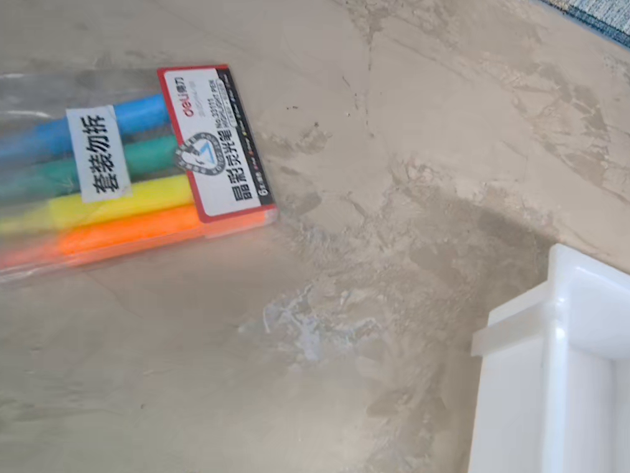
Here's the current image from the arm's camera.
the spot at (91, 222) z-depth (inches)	8.9
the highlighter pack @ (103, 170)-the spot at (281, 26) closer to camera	highlighter pack @ (103, 170)
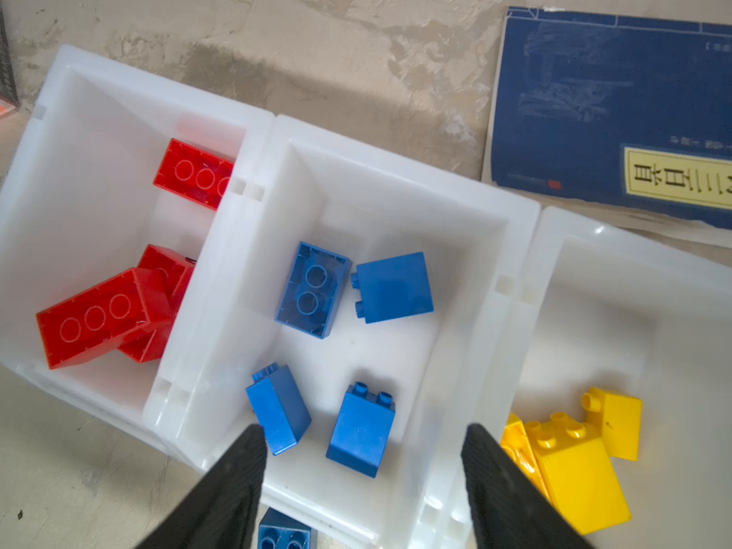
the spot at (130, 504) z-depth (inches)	8.4
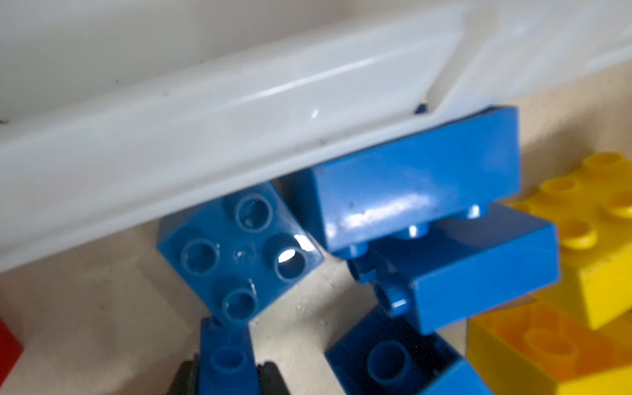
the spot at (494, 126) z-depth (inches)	3.4
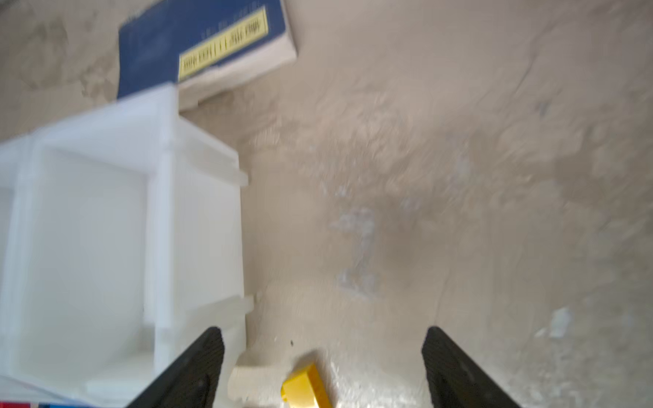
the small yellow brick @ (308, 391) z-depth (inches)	6.1
